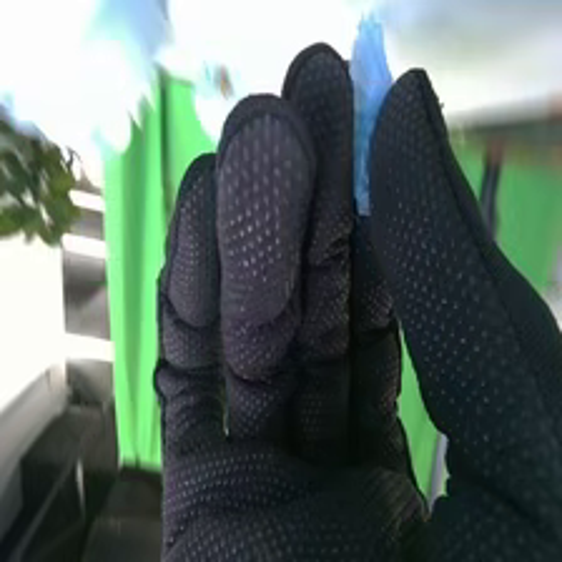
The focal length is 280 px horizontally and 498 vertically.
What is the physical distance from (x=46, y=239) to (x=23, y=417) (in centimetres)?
108.3

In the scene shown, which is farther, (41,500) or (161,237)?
(41,500)

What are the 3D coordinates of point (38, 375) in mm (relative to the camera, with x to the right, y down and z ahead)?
(-2595, 573, 2977)

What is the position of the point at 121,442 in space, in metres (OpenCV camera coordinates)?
(-0.792, 0.450, 1.375)

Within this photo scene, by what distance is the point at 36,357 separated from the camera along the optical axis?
2934mm

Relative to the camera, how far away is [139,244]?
125.2 cm

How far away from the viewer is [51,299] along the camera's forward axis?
3139 millimetres

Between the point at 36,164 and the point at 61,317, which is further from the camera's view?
the point at 61,317

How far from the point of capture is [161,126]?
3.933 feet

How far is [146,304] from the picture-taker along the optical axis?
4.251ft

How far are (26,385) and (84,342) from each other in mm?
626

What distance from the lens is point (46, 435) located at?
9.554 feet

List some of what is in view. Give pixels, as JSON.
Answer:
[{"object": "blue flower", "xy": [365, 114]}]

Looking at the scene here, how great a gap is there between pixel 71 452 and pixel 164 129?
2.620 meters

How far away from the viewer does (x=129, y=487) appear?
7.798ft

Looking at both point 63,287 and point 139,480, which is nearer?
point 139,480

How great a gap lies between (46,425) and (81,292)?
3.059ft

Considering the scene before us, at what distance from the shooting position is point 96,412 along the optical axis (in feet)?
10.517
